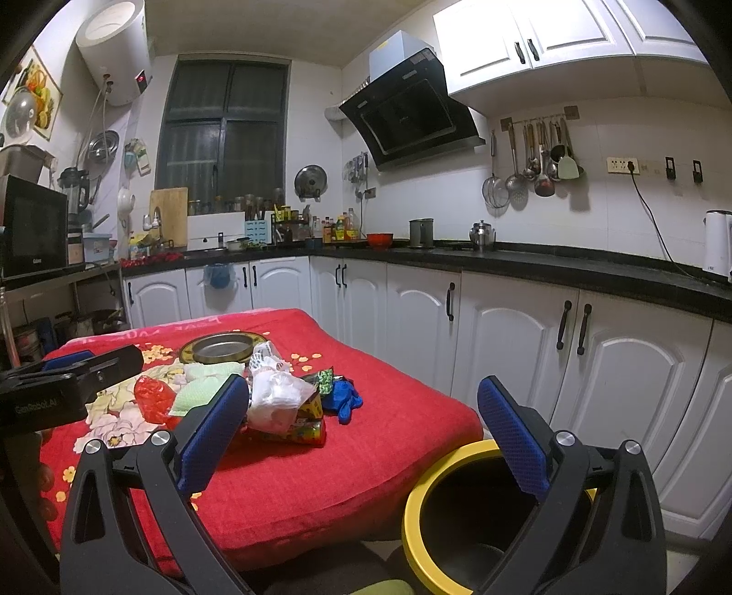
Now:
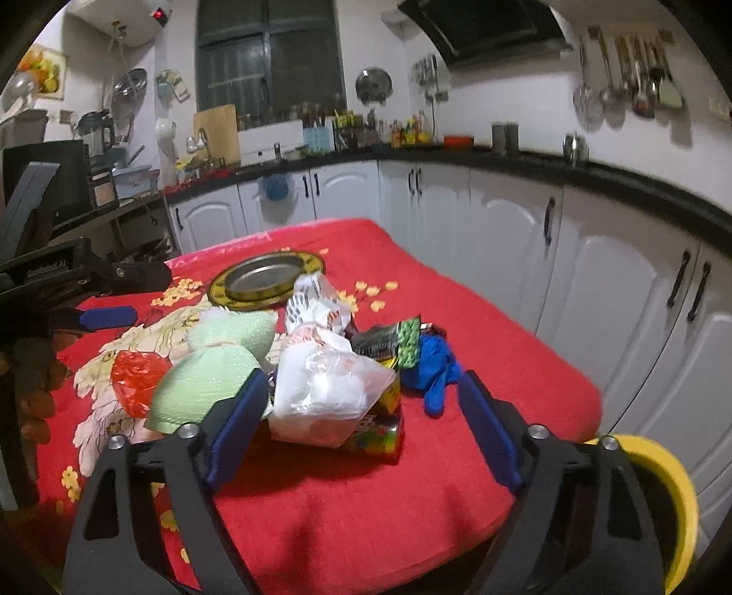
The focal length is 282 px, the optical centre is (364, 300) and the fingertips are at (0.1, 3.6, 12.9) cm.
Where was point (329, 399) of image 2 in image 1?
[281, 396]
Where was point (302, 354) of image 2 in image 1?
[266, 374]
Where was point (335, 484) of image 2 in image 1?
[286, 459]
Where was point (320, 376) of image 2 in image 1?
[276, 385]
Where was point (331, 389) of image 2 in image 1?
[283, 391]
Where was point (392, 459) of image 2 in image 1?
[320, 444]
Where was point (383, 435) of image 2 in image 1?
[312, 427]
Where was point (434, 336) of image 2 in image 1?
[343, 381]
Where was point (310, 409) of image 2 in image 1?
[272, 401]
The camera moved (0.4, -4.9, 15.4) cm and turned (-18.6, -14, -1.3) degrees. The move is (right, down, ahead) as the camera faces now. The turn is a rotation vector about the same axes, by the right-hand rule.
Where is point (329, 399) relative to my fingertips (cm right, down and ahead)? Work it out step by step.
Same point in image 1: (281, 396)
Lens distortion: small
With the camera's turn undone = (281, 396) rotated by (18.6, 14, 1.3) degrees = (354, 298)
Shift in y = 298 - 399 = -101 px
Pixels from centre = 298 - 300 = -2 px
Depth = (focal length * move down - pixels from centre * move ahead) / shift = (282 * (-4.9) - (-2) * 15.4) / (-101) = (-1381.8 - (-30.8)) / (-101) = -1351 / (-101) = 13.4 cm
Right of the camera: about -1.7 cm
Down from the camera: about 5.0 cm
From the fingertips = (right, down, depth) - fingertips = (-1.7, 5.0, 13.4) - (0.1, 3.6, 12.9) = (-1.8, 1.4, 0.5) cm
Between the fingers? maybe
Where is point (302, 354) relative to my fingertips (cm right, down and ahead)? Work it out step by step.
Same point in image 1: (266, 374)
Lens distortion: too large to triangulate
Depth by eye: about 15.8 cm
Right of the camera = (x - centre x) * depth / focal length = (302 - 364) * 15.8 / 282 = -3.5 cm
Down from the camera = (y - centre y) * depth / focal length = (354 - 300) * 15.8 / 282 = 3.0 cm
From the fingertips = (right, down, depth) - fingertips = (-3.5, 3.0, 15.8) - (0.1, 3.6, 12.9) = (-3.6, -0.6, 2.9) cm
Between the fingers? no
